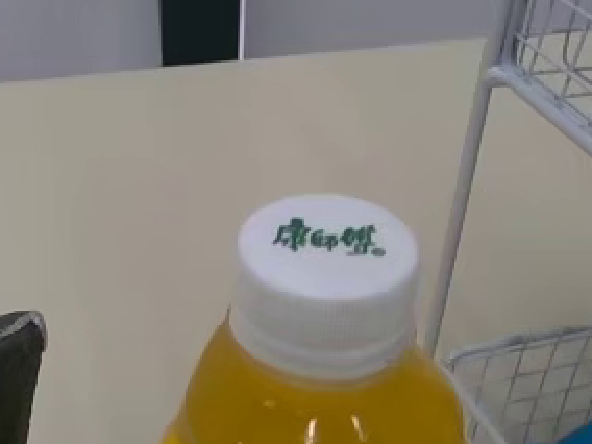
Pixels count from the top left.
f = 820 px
1. checking depth order, pixel (344, 305) or pixel (274, 53) nearer the camera?
pixel (344, 305)
2. whats closer to the camera pixel (588, 117) or pixel (167, 26)
pixel (588, 117)
3. what depth is pixel (326, 288) at
I need it in cm. No need to be exact.
12
4. Pick the nearer of pixel (247, 244) and pixel (288, 182).
pixel (247, 244)
